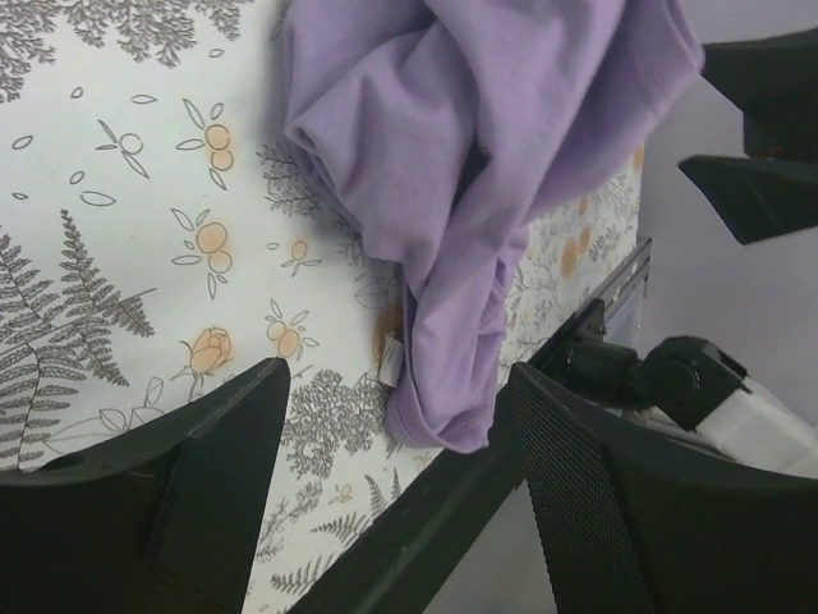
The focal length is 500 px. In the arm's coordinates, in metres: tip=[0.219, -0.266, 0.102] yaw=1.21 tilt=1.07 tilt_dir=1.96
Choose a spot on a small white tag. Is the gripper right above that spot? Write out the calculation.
Small white tag: pixel (393, 351)
Going straight down, the gripper lands at: (225, 326)
Offset right in the picture ≈ 0.099 m
Offset up in the picture ≈ -0.034 m
Picture right, in the arm's axes = (cos(yaw), sin(yaw)) = (cos(1.21), sin(1.21)) = (0.353, 0.936)
Picture up, in the arm's axes = (-sin(yaw), cos(yaw)) = (-0.936, 0.353)
Move = offset right × picture right + offset up × picture up = 0.099 × (0.353, 0.936) + (-0.034) × (-0.936, 0.353) = (0.067, 0.081) m
Target = tip + move = (0.219, -0.266) + (0.067, 0.081) = (0.286, -0.185) m
Length of the move = √(0.067² + 0.081²) = 0.105 m
Lined up (within 0.02 m)? 0.105 ≥ 0.02, so no
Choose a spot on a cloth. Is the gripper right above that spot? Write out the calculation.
Cloth: pixel (557, 86)
Going straight down, the gripper lands at: (225, 326)
Offset right in the picture ≈ 0.084 m
Offset up in the picture ≈ 0.090 m
Picture right, in the arm's axes = (cos(yaw), sin(yaw)) = (cos(1.21), sin(1.21)) = (0.353, 0.936)
Picture up, in the arm's axes = (-sin(yaw), cos(yaw)) = (-0.936, 0.353)
Move = offset right × picture right + offset up × picture up = 0.084 × (0.353, 0.936) + 0.090 × (-0.936, 0.353) = (-0.055, 0.110) m
Target = tip + move = (0.219, -0.266) + (-0.055, 0.110) = (0.164, -0.156) m
Length of the move = √((-0.055)² + 0.110²) = 0.123 m
Lined up (within 0.02 m)? 0.123 ≥ 0.02, so no
